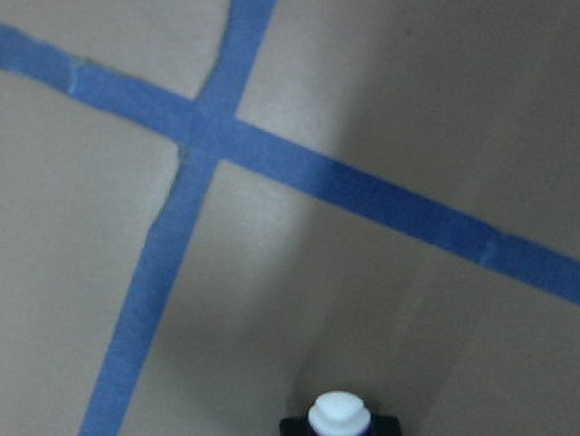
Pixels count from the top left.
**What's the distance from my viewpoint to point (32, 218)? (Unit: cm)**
14.5

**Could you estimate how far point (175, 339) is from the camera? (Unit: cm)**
15.1

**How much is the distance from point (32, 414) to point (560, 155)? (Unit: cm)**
14.8

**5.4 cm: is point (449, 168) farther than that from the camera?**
Yes.

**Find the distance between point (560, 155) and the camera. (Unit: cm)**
13.3

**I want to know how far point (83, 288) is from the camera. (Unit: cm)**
14.9

